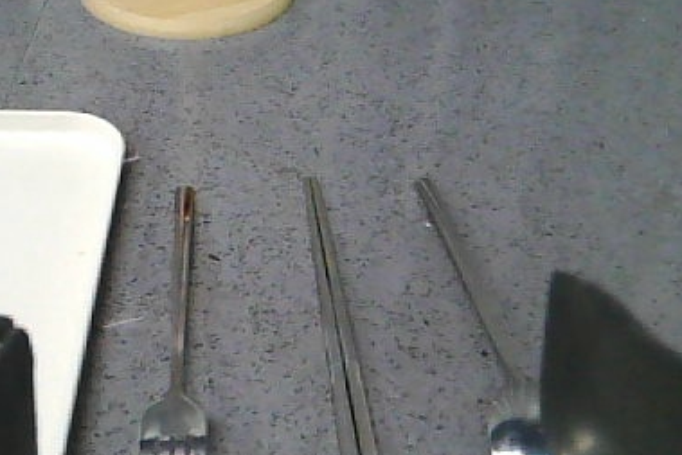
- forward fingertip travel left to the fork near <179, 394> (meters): 0.186
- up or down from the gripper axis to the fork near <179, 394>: down
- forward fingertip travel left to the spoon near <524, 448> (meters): 0.168
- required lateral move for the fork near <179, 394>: left
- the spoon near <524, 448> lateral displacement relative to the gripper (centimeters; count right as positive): 8.6
